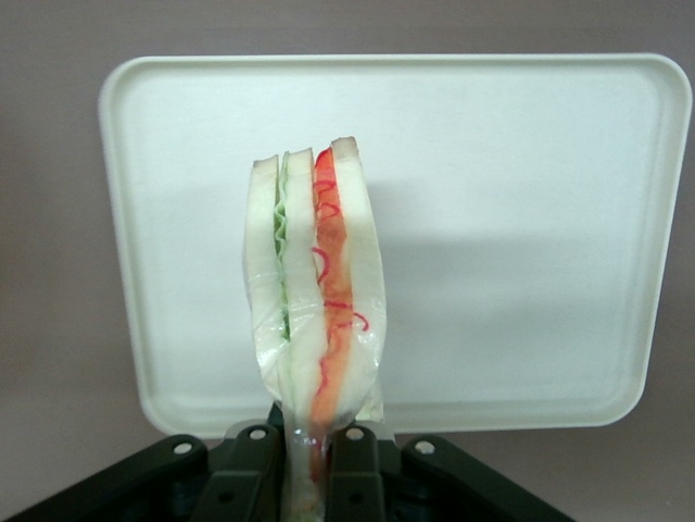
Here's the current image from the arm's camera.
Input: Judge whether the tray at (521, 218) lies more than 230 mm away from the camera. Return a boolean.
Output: true
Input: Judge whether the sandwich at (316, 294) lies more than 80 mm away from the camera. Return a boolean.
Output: true
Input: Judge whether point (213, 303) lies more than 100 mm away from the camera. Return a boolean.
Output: true
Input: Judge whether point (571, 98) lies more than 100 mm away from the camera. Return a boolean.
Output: true
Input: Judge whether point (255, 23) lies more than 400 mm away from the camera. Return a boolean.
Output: false
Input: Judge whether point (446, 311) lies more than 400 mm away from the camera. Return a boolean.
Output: false
